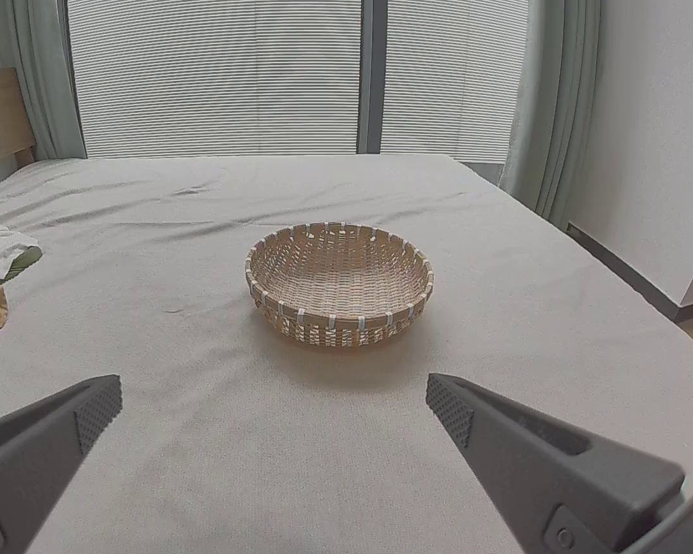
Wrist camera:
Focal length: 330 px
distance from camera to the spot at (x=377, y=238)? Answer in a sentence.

The spot at (x=377, y=238) has a depth from the camera of 598 millimetres.

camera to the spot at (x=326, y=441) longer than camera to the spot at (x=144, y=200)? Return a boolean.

False

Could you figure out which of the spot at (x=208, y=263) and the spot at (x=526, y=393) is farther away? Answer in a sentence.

Of the spot at (x=208, y=263) and the spot at (x=526, y=393), the one farther from the camera is the spot at (x=208, y=263).

